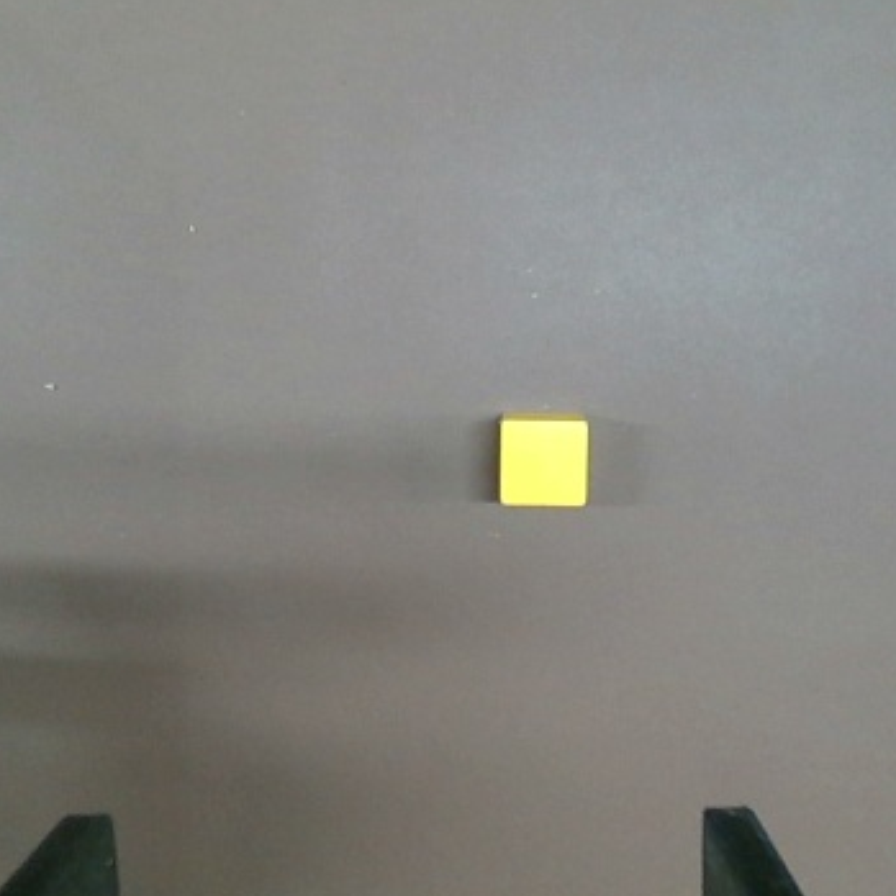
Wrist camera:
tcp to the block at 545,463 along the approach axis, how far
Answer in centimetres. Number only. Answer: 41.7
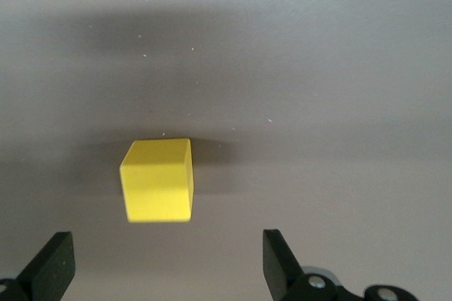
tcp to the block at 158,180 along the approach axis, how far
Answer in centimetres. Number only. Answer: 8.1
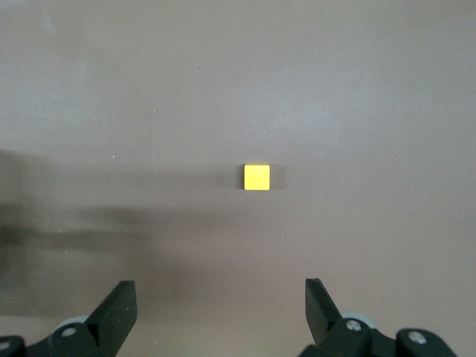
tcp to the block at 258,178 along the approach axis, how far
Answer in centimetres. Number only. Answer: 41.7
